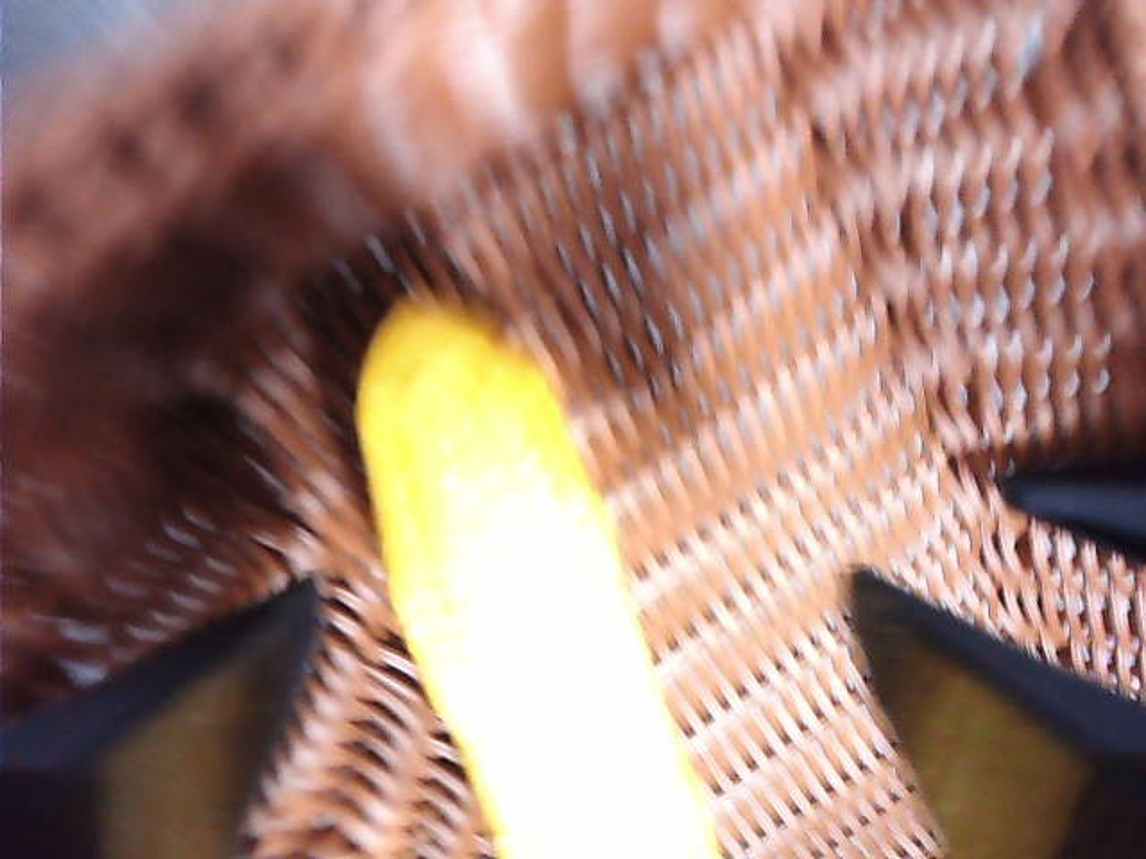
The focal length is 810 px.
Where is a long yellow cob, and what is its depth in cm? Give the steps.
Pixel: (511, 598)
Edge pixels: (405, 634), (619, 560)
Size in pixels = √((619 - 405)² + (634 - 560)²) = 226 px
Physical size ≈ 4.7 cm
Depth = focal length · physical size / size in pixels = 810 · 4.7 / 226 = 16.8 cm
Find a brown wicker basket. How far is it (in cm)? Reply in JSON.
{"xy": [821, 267], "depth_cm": 20.4}
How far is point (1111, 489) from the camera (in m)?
0.19
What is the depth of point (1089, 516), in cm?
19.6
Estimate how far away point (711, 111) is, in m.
0.19
